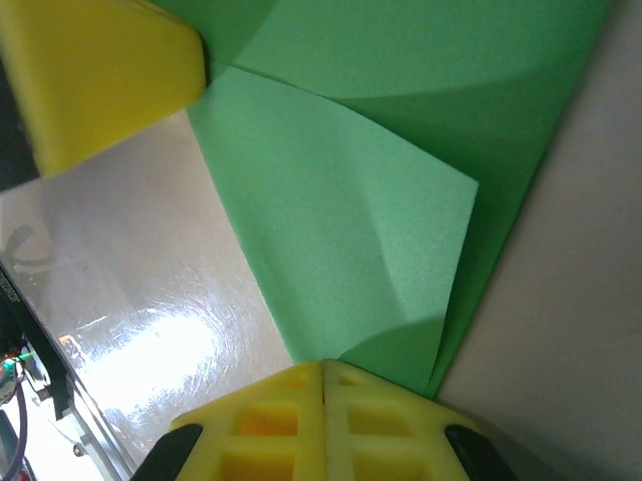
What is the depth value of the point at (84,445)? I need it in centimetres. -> Around 29.0 cm.
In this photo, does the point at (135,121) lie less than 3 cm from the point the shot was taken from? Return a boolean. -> False
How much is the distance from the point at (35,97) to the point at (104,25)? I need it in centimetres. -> Approximately 1.7 cm.
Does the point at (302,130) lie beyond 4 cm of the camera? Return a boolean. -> True
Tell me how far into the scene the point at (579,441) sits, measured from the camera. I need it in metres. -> Roughly 0.061 m from the viewpoint.
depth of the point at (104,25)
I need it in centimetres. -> It's roughly 6.9 cm from the lens.
